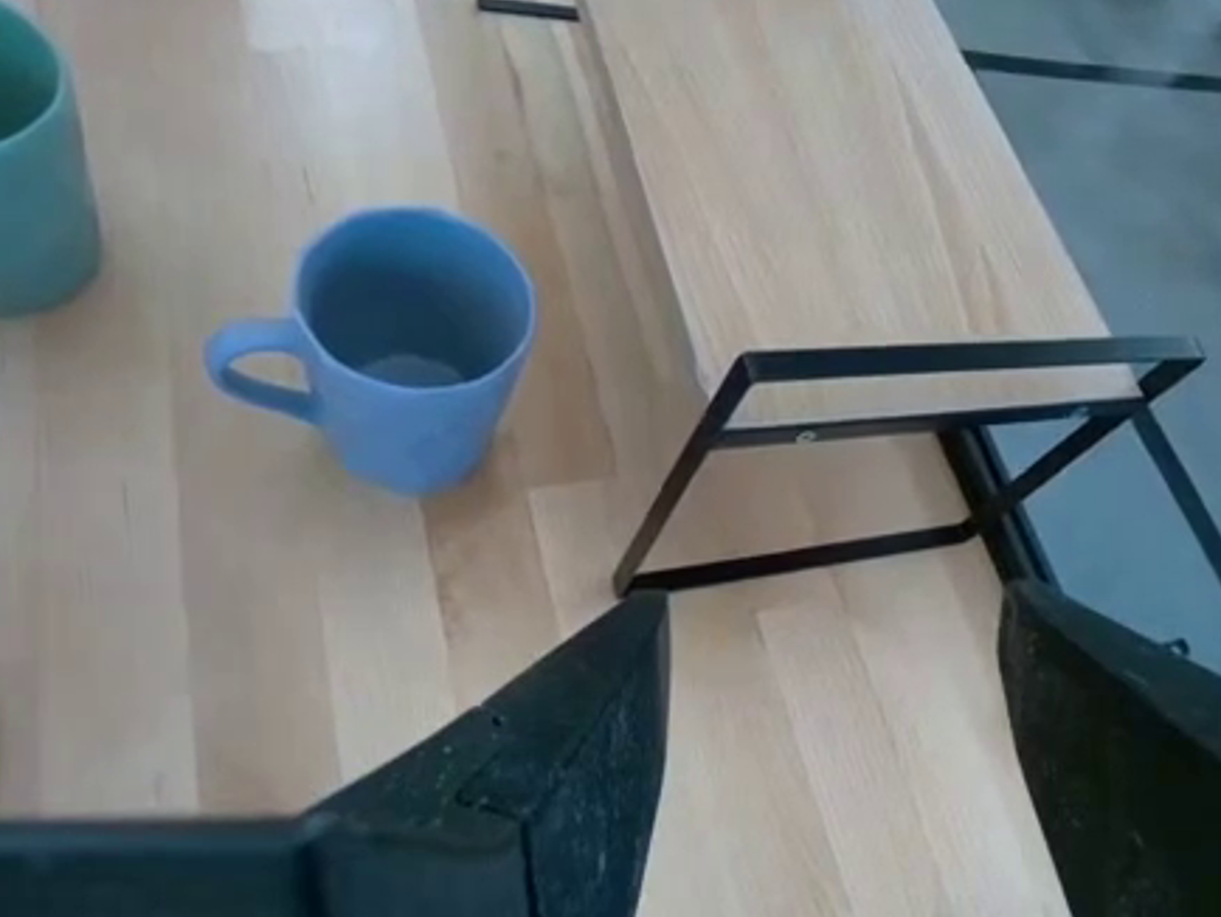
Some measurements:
Which is further off, the handle @ (254, 336) or the mug @ (409, 324)? Reply in plain English.
The mug is further away.
Before I do anything, I need to know how wide the mug @ (409, 324) is. Give it in inches. Reply in plain English.
Close to 3.4 inches.
Using depth, how far is the mug @ (409, 324) from the handle @ (254, 336) (inches)? Reply in plain English.
Close to 3.4 inches.
